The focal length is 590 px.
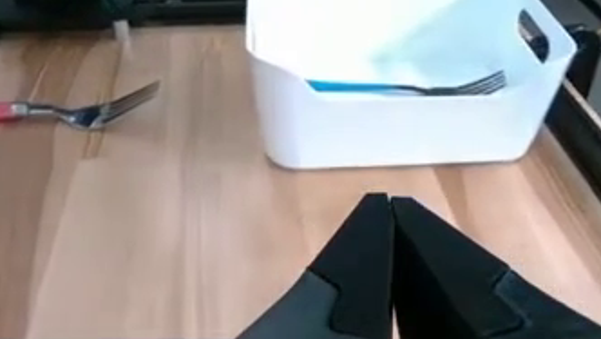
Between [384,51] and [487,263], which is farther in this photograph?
[384,51]

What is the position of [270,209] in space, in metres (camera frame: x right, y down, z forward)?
(-0.016, 0.022, 0.347)

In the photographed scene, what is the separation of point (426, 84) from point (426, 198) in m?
0.13

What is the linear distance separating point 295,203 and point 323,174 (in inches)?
1.20

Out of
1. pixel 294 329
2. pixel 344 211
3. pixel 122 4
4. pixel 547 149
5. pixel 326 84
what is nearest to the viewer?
pixel 294 329

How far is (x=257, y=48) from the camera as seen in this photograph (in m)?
0.40

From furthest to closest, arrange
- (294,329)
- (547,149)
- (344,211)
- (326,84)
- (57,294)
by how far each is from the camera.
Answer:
1. (326,84)
2. (547,149)
3. (344,211)
4. (57,294)
5. (294,329)

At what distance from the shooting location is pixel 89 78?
44.8 centimetres

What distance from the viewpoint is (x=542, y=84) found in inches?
13.25

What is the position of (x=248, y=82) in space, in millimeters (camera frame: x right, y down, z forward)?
(-38, -67, 447)

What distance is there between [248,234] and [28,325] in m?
0.11

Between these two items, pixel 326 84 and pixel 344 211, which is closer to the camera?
pixel 344 211

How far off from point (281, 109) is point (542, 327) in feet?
0.94

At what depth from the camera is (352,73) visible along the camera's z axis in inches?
17.92

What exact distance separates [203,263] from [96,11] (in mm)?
272

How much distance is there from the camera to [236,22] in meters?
0.52

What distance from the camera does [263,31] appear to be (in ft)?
1.34

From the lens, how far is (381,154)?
0.36 meters

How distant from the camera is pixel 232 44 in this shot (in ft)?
1.60

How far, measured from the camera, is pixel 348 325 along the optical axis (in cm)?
6.2

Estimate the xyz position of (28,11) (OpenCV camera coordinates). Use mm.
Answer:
(-219, -128, 478)

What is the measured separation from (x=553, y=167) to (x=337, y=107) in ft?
0.50

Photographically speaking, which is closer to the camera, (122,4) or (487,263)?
(487,263)
